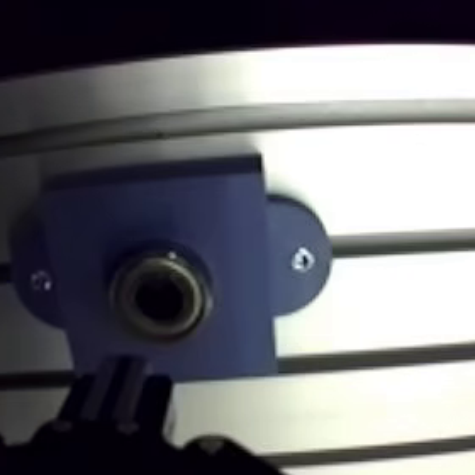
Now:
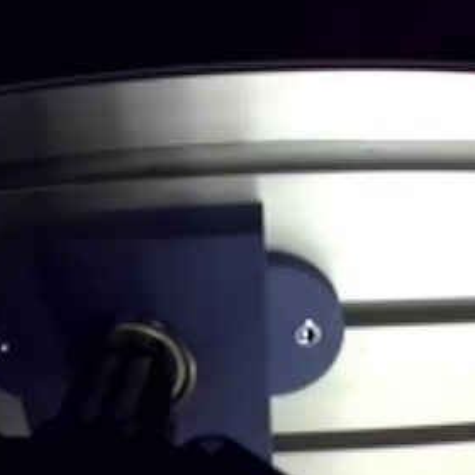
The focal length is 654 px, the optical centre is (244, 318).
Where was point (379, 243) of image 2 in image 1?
[353, 184]
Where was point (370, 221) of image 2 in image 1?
[346, 166]
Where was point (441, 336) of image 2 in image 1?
[411, 264]
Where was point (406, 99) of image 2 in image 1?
[369, 67]
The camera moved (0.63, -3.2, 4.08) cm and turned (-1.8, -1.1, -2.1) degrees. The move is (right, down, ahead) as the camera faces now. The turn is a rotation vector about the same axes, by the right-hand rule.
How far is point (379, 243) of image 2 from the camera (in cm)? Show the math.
Same point in image 1: (353, 184)
Lens distortion: small
Corrected for the turn = (353, 184) rotated by (1.8, 1.1, 2.1) degrees = (372, 166)
Shift in y = 166 - 243 = -77 px
Pixels from centre = 166 - 318 = -152 px
Depth = (focal length * move down - pixels from centre * move ahead) / shift = (654 * (-3.2) - (-152) * 4.08) / (-77) = (-2092.8 - (-620.16)) / (-77) = -1472.64 / (-77) = 19.1 cm
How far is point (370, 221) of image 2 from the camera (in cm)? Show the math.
Same point in image 1: (346, 166)
Lens distortion: small
Corrected for the turn = (346, 166) rotated by (1.8, 1.1, 2.1) degrees = (366, 148)
Shift in y = 148 - 221 = -73 px
Pixels from centre = 148 - 318 = -170 px
Depth = (focal length * move down - pixels from centre * move ahead) / shift = (654 * (-3.2) - (-170) * 4.08) / (-73) = (-2092.8 - (-693.6)) / (-73) = -1399.2 / (-73) = 19.2 cm
